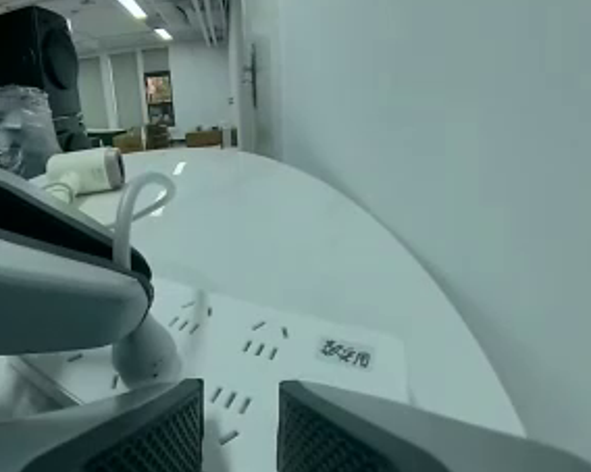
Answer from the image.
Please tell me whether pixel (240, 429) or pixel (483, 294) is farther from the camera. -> That would be pixel (483, 294).
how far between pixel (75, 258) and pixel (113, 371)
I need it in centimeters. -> roughly 7.0 cm
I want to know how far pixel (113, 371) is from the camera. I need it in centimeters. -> 12.1 cm from the camera.
